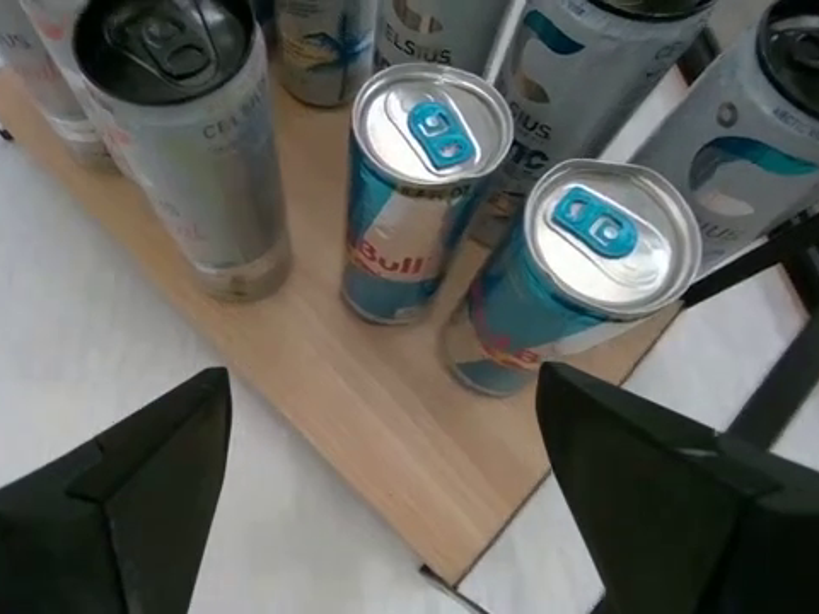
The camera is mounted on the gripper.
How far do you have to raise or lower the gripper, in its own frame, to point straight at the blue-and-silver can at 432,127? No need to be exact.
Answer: 47 mm up
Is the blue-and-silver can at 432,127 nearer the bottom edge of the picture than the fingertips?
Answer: no
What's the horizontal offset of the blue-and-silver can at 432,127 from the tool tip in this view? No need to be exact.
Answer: 23 mm to the right
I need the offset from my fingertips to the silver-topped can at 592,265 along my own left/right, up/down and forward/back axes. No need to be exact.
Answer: 67 mm to the right, 10 mm up and 60 mm forward
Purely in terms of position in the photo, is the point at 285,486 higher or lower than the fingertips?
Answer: lower
